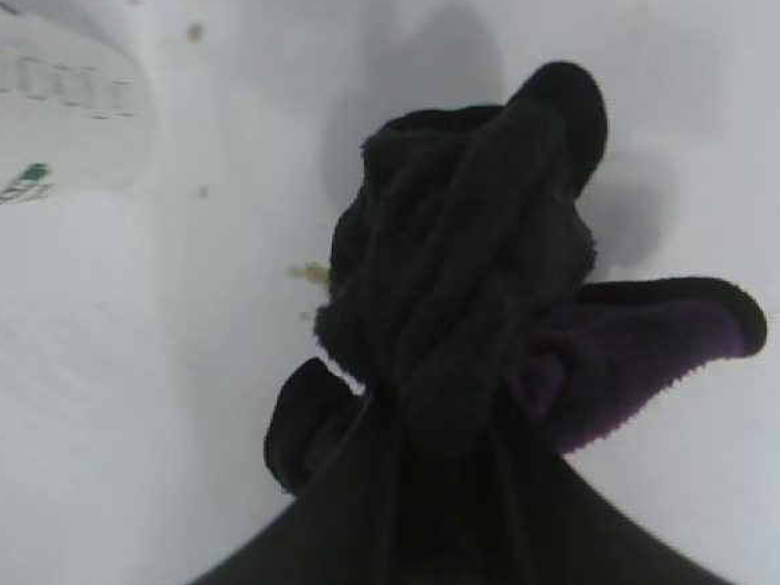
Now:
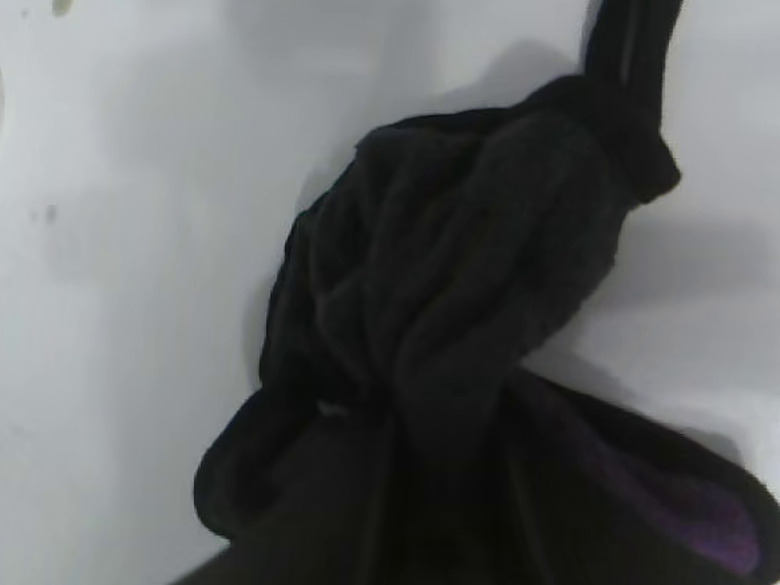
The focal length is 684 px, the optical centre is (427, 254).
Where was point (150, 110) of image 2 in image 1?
[276, 108]
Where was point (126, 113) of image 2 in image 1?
[258, 112]
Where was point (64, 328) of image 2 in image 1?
[219, 278]
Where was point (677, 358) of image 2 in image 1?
[684, 248]
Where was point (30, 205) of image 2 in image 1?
[187, 188]
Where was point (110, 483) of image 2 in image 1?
[262, 393]
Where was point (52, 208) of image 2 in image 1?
[205, 188]
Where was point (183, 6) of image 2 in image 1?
[297, 28]
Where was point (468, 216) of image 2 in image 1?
moved
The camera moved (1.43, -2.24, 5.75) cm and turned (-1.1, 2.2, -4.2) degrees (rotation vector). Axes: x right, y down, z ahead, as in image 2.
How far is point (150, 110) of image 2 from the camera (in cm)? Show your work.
Match in image 1: (276, 108)
Lens distortion: small
Corrected for the turn = (276, 108) rotated by (1.1, -2.2, 4.2) degrees = (259, 81)
Shift in x = 259 - 150 = 109 px
Pixels from centre = 259 - 427 = -168 px
Depth = (focal length * move right - pixels from centre * move ahead) / shift = (684 * 1.43 - (-168) * 5.75) / 109 = (978.12 - (-966)) / 109 = 1944.12 / 109 = 17.8 cm
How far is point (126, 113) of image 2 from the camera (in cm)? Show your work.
Match in image 1: (258, 112)
Lens distortion: small
Corrected for the turn = (258, 112) rotated by (1.1, -2.2, 4.2) degrees = (241, 84)
Shift in x = 241 - 126 = 115 px
Pixels from centre = 241 - 427 = -186 px
Depth = (focal length * move right - pixels from centre * move ahead) / shift = (684 * 1.43 - (-186) * 5.75) / 115 = (978.12 - (-1069.5)) / 115 = 2047.62 / 115 = 17.8 cm
